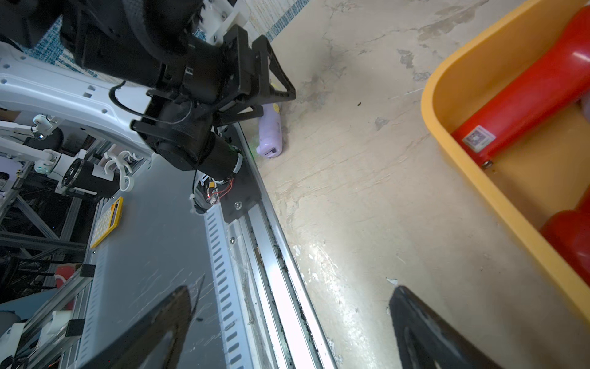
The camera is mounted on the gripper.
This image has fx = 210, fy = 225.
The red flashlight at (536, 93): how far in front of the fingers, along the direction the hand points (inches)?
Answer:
3.8
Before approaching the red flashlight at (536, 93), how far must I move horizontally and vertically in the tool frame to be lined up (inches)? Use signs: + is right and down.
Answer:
+6.8, -3.0
